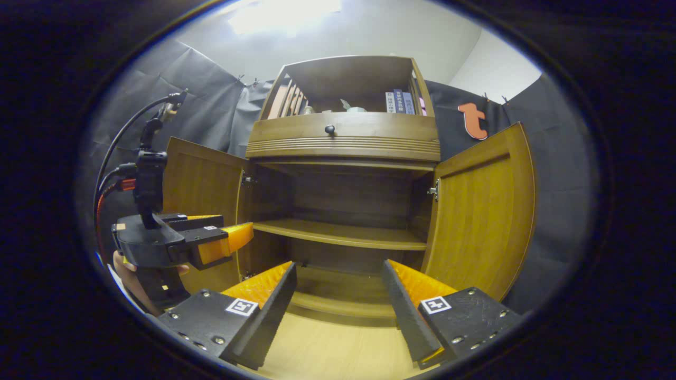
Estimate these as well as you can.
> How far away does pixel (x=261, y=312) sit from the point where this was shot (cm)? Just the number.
6.5
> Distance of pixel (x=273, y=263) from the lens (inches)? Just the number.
26.9
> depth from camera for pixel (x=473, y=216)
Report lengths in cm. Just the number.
20.4
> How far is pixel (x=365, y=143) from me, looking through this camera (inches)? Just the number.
16.0
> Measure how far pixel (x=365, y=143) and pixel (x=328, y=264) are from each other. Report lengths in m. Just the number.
0.713
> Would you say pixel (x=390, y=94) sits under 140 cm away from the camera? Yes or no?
Yes.
